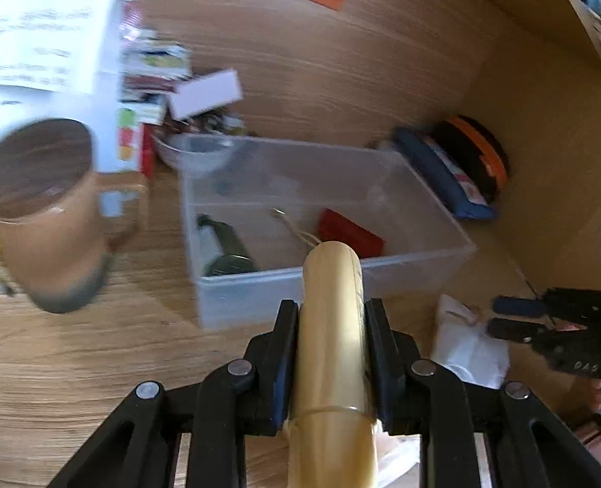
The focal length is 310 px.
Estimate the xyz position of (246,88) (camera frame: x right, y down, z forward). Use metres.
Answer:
(-0.072, -0.194, 0.352)

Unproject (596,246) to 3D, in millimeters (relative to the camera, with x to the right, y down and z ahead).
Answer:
(431, 9, 299)

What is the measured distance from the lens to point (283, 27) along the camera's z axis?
0.30 m

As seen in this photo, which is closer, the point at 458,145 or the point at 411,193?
the point at 411,193

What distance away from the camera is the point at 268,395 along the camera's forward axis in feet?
0.24

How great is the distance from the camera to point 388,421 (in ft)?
0.21

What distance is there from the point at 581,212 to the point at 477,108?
0.883 feet

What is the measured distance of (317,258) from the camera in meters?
0.12

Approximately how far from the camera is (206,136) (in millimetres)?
265

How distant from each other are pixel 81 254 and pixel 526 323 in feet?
1.11

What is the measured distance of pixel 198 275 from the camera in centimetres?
17.0

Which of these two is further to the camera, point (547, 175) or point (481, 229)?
point (481, 229)

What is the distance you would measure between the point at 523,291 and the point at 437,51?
16.02 inches

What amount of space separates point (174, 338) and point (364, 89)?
408mm

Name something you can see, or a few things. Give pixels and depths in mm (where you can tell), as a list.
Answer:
- clear plastic bin (315, 211)
- wooden desk (324, 72): 372 mm
- yellowish candle-like cylinder (331, 374): 83 mm
- dark bottle (225, 246): 227 mm
- brown mug (44, 213)

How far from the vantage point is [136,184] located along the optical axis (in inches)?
7.07

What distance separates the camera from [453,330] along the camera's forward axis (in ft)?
0.76

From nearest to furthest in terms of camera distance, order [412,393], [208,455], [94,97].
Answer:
[208,455], [412,393], [94,97]
